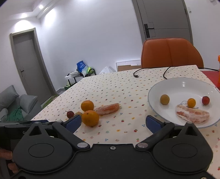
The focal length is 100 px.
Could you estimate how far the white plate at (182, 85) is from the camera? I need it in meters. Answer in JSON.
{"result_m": 0.26}

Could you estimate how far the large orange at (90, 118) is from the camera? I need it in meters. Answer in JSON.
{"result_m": 0.23}

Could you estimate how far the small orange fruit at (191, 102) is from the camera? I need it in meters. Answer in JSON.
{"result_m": 0.19}

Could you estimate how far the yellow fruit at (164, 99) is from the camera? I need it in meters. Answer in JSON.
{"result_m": 0.23}

